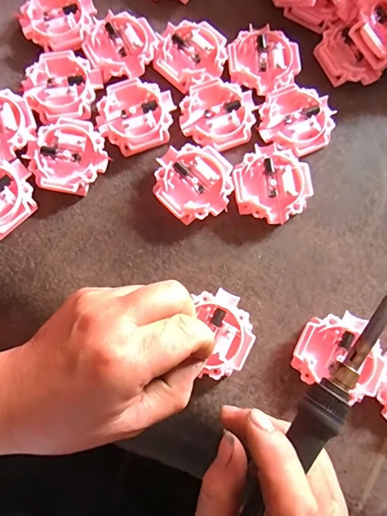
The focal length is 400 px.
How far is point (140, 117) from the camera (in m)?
0.28
